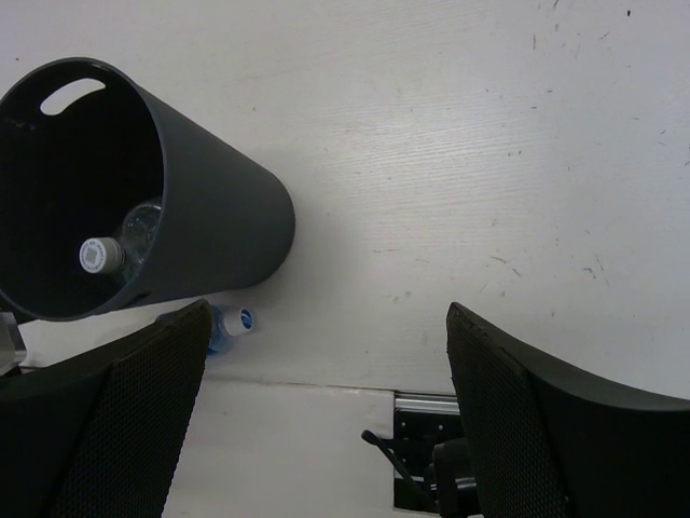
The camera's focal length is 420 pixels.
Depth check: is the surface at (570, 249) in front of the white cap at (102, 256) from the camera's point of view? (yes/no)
No
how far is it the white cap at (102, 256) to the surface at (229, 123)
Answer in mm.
271
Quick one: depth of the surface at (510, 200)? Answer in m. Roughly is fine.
0.44
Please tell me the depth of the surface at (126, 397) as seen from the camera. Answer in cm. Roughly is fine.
9
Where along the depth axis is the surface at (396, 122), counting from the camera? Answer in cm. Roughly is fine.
48
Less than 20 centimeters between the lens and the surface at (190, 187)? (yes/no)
No
